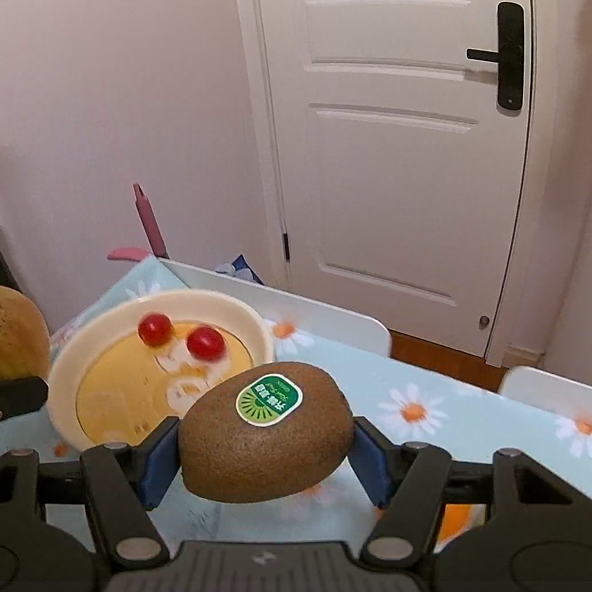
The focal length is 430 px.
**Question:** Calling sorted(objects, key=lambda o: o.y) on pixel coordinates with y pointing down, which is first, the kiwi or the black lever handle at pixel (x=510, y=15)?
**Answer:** the black lever handle

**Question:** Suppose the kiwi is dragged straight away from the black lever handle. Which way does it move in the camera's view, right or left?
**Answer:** left

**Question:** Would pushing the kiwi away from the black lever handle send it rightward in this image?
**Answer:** no

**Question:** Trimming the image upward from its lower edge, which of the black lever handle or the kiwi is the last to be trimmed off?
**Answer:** the black lever handle

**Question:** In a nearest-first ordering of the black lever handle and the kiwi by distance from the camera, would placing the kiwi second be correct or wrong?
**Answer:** wrong

